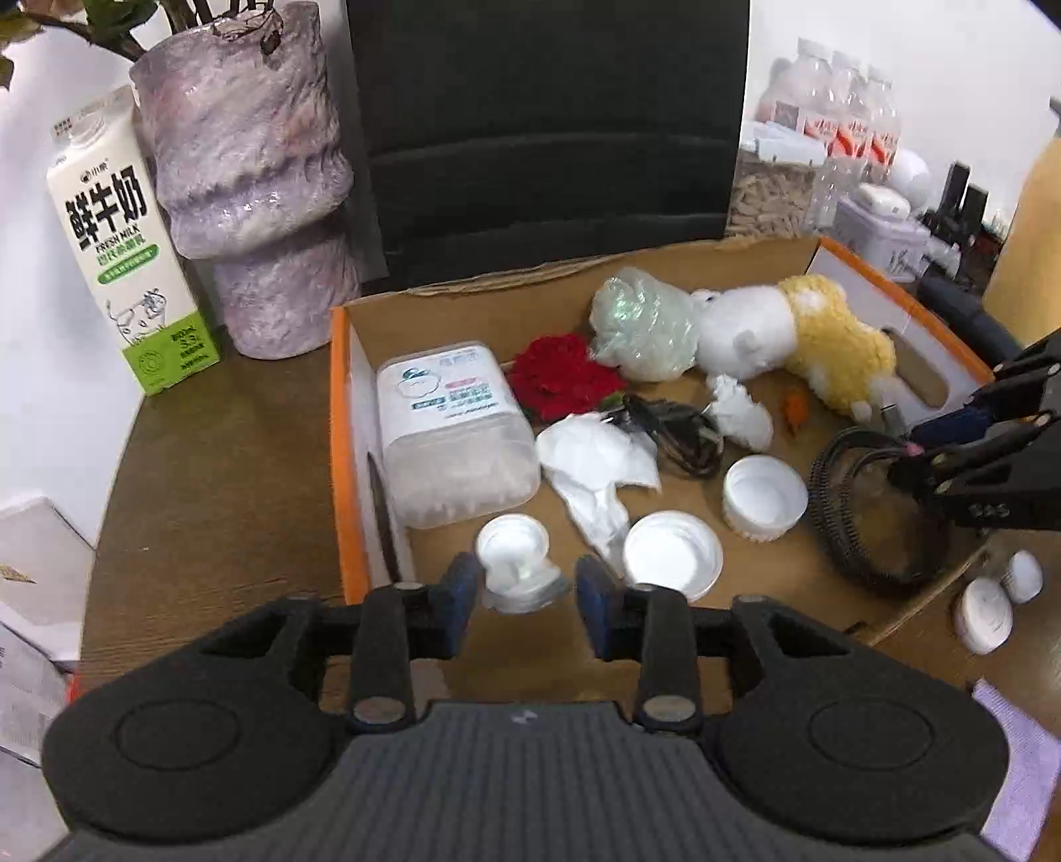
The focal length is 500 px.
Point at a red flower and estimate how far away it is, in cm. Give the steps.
Position in the image: (554, 378)
Edge pixels: (528, 345), (591, 411)
Span in pixels = √((591 - 528)² + (411 - 345)²) = 91 px
True span ≈ 4.9 cm
Distance = focal length × true span / span in pixels = 500 × 4.9 / 91 = 26.9 cm
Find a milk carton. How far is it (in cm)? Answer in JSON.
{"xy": [152, 304], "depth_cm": 26.9}
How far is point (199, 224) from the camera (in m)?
0.226
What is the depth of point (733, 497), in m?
0.209
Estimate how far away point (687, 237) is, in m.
0.340
